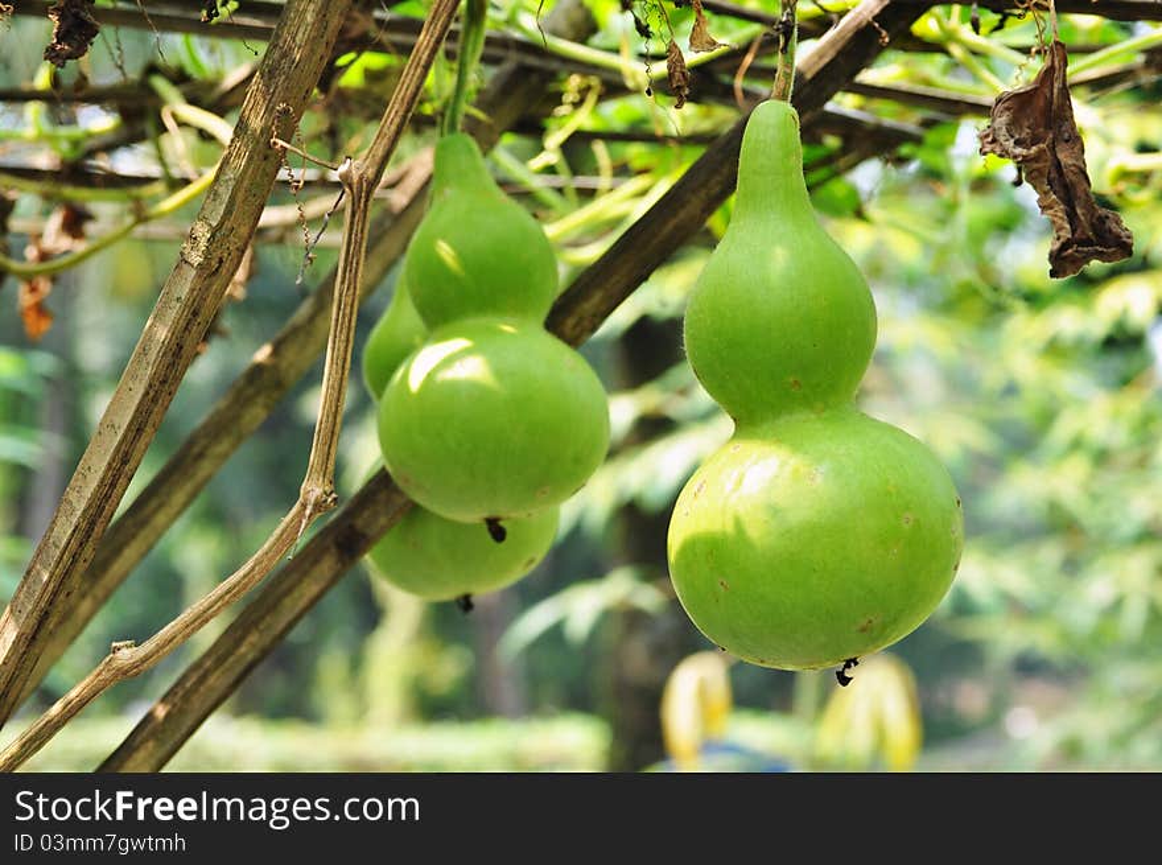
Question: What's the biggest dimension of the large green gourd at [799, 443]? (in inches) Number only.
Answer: 9.7

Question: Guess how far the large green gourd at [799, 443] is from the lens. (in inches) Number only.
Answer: 36.8

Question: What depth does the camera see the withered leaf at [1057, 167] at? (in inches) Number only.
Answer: 36.7

